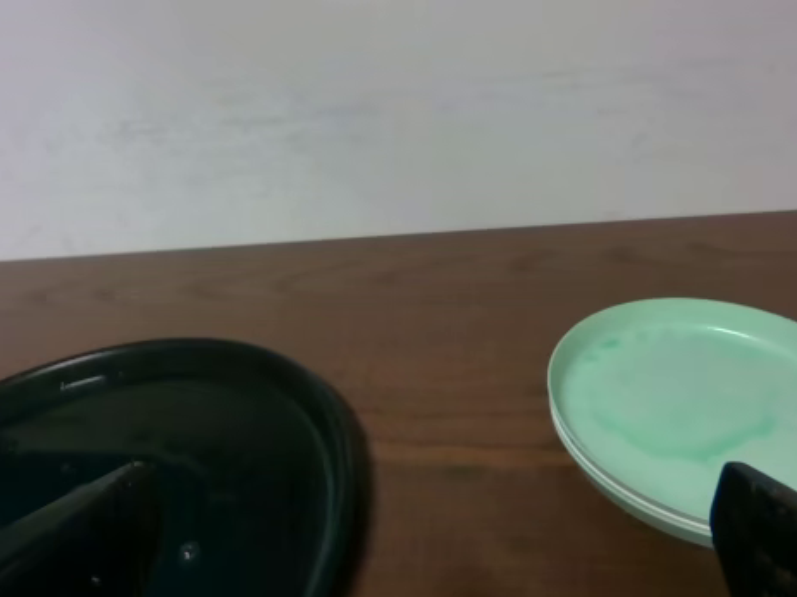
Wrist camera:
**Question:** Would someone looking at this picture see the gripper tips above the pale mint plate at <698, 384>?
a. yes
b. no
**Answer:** b.

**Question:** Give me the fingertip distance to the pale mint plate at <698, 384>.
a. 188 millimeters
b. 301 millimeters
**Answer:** b.

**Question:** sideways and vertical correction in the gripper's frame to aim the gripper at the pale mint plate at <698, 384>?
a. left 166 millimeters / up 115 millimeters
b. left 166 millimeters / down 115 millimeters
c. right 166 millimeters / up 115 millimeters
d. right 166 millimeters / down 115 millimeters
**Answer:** d.

